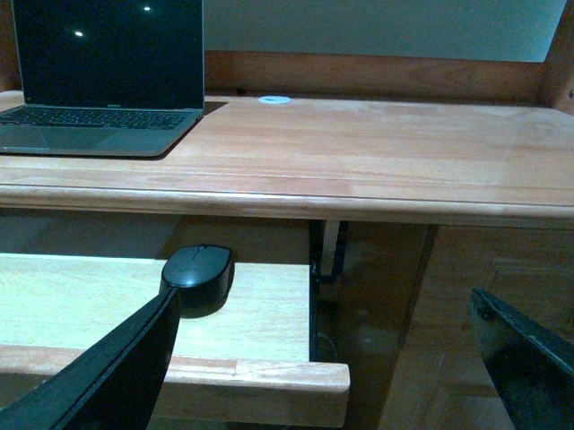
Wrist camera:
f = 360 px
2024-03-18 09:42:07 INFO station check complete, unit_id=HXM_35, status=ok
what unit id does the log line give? HXM_35
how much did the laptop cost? can't tell from the photo
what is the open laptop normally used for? computing, like typing and browsing
Find the distance between the spot at pixel <480, 172> and the camera. 0.383 metres
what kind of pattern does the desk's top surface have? it has a light brown wood grain pattern.
